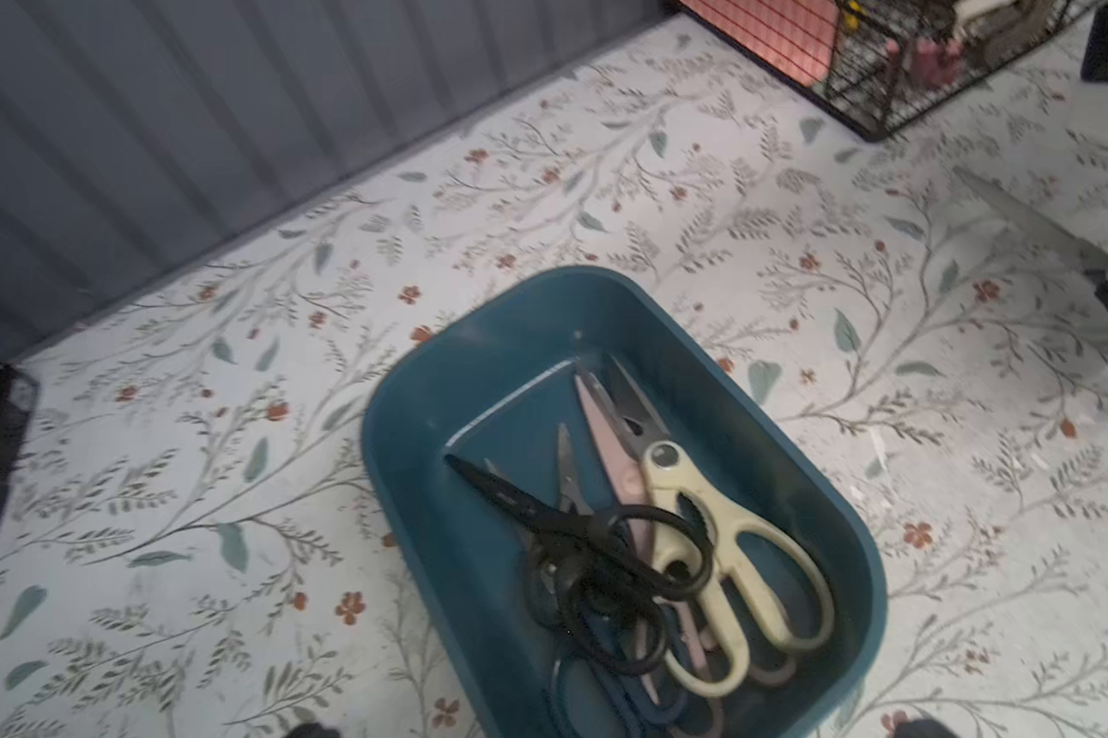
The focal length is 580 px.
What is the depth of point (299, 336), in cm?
42.1
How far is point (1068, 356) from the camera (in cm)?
32.7
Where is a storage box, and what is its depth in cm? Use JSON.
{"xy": [410, 408], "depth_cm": 31.8}
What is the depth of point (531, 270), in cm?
42.1
